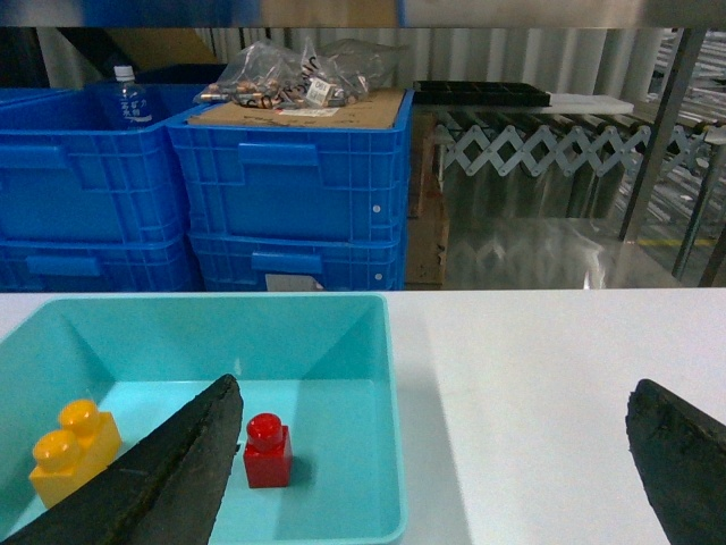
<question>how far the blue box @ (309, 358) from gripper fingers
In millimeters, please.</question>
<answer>362 mm</answer>
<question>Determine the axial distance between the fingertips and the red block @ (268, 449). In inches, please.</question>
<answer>6.1 in</answer>
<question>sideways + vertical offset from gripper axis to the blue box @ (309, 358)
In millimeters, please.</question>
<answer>left by 74 mm; down by 221 mm</answer>
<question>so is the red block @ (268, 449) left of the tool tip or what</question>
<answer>yes</answer>
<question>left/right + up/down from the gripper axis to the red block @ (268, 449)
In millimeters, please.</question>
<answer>left by 87 mm; down by 208 mm</answer>
